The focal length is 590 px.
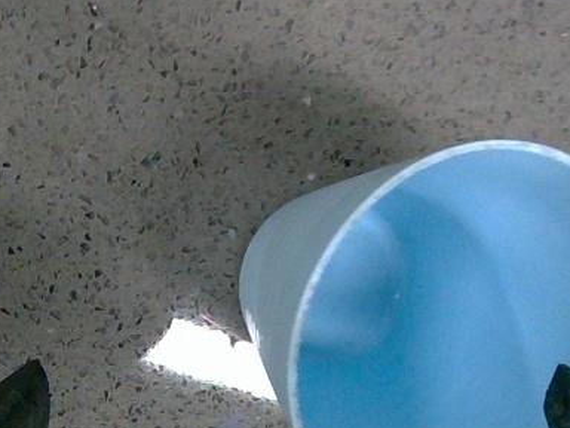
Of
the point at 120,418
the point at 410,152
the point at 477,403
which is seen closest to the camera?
the point at 477,403

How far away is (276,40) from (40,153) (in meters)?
0.08

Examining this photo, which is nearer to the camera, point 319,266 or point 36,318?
point 319,266

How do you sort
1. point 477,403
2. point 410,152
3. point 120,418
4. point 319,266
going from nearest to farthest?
1. point 319,266
2. point 477,403
3. point 120,418
4. point 410,152

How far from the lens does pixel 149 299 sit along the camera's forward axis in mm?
172

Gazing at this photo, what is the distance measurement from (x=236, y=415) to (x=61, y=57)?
11.8 cm

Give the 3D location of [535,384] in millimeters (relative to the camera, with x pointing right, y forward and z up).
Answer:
(58, 138, -39)

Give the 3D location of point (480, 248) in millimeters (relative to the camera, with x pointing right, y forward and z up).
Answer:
(50, 157, -9)

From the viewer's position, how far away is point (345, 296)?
0.617 feet

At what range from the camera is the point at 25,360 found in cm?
16.1

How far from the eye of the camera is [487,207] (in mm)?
142

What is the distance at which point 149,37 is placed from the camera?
0.558 feet

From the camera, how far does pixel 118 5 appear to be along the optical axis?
0.549 feet

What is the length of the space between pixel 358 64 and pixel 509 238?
2.98 inches

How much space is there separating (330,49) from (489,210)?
0.07 meters

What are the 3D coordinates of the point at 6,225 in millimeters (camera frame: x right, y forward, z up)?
(-77, 159, -3)

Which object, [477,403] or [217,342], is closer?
[477,403]

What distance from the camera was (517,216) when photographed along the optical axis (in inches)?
5.36

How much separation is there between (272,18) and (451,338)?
106mm

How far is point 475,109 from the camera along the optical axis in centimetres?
20.5

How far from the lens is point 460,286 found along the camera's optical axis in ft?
0.55

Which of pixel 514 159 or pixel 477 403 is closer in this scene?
pixel 514 159

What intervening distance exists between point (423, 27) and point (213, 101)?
0.07 metres
